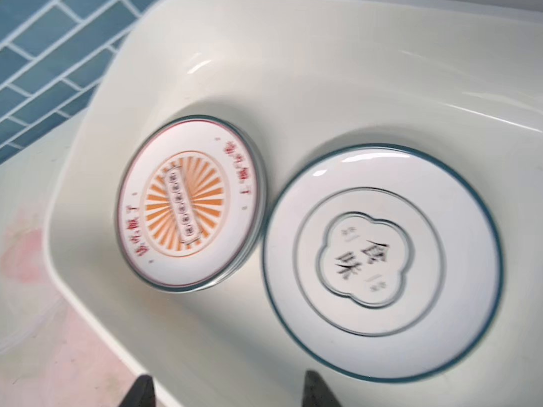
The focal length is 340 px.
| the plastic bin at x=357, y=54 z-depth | 32.5 cm |
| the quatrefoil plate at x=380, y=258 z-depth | 31.1 cm |
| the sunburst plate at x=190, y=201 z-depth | 35.9 cm |
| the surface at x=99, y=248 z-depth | 37.3 cm |
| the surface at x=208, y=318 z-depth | 35.4 cm |
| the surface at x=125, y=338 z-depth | 28.6 cm |
